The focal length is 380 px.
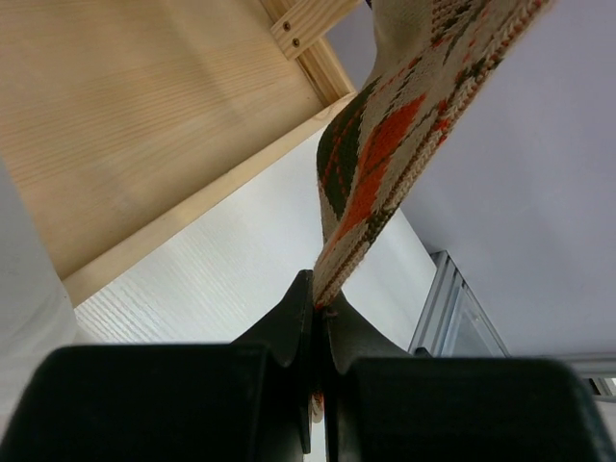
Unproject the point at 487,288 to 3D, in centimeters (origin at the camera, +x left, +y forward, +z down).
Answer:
(-32.1, 68.8, 10.4)

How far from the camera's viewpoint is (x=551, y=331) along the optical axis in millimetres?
677

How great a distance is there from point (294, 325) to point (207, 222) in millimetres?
277

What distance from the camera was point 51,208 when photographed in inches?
10.19

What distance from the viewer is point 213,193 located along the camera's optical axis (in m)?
0.302

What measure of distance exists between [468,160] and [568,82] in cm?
15.7

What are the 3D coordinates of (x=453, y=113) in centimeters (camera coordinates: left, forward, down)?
(-3.0, 8.0, -2.5)

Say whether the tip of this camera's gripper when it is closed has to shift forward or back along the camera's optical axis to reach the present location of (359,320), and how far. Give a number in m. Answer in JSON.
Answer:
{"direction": "back", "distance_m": 0.055}

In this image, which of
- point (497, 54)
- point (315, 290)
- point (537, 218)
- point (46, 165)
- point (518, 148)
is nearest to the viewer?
point (497, 54)

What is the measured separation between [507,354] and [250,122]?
417 mm

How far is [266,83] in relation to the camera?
18.01 inches

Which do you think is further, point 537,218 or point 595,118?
point 537,218

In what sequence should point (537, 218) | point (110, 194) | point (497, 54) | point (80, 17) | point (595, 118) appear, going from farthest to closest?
point (537, 218)
point (595, 118)
point (80, 17)
point (110, 194)
point (497, 54)

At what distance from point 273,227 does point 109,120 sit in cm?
18.3

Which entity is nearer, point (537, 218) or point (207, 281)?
point (207, 281)

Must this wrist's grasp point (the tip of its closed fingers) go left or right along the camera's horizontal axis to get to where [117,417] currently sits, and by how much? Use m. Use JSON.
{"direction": "left", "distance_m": 0.017}

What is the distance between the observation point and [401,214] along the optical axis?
61.3 cm

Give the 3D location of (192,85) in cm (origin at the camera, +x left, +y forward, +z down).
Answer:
(12.1, 37.8, -14.8)

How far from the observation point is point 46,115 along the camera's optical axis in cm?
27.3

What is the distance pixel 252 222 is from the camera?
38.8cm

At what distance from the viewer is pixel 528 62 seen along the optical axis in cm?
47.1

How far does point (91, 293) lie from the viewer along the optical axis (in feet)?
0.739

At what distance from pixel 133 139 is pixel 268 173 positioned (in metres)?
0.149

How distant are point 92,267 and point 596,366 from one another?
30.92 inches

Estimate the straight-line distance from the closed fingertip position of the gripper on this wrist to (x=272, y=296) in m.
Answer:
0.238

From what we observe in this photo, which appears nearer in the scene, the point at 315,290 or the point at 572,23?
the point at 315,290

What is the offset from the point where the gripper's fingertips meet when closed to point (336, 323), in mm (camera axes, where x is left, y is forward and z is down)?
(-5, -57, 3)
